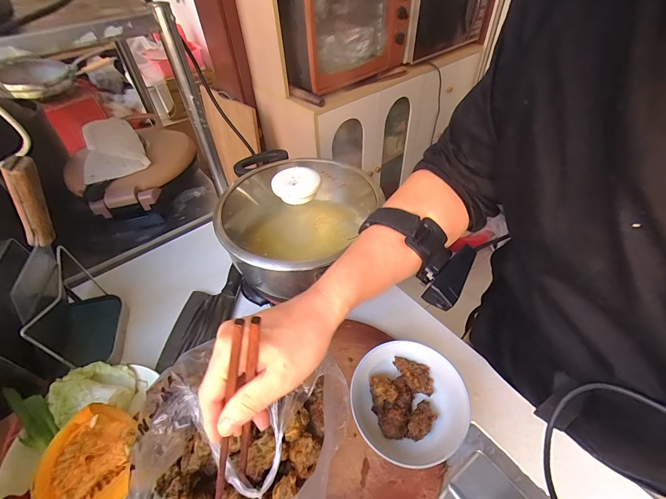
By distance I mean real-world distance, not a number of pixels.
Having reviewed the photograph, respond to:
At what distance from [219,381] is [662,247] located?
290mm

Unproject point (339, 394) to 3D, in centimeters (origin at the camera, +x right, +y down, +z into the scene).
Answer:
(0.6, 14.5, 31.3)

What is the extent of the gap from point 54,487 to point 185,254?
0.393 m

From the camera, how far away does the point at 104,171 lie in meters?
0.611

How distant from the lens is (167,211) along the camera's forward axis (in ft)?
2.280

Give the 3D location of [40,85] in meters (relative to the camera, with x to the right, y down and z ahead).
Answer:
(-1.188, -0.665, 1.273)

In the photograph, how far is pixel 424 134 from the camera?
5.049ft

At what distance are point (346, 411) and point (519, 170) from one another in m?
0.257

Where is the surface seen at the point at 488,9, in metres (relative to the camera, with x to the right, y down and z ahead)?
(0.652, -1.012, 1.318)

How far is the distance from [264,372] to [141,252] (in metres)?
0.534

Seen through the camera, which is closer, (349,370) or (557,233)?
(557,233)

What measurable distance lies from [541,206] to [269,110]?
3.804ft

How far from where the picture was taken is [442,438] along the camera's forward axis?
1.140 feet

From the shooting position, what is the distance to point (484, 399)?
440mm

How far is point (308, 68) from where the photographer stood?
3.397ft

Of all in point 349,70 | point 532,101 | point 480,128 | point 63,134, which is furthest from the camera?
point 63,134

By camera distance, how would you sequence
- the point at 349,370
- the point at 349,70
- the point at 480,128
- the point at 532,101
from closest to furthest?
the point at 532,101, the point at 480,128, the point at 349,370, the point at 349,70

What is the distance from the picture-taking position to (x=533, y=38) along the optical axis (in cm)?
20.3

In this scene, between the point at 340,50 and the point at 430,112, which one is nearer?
the point at 340,50

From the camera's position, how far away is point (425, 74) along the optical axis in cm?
126.7

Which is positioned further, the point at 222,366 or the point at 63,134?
the point at 63,134

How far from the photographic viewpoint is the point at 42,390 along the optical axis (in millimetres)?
425

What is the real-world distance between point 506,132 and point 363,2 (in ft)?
3.556
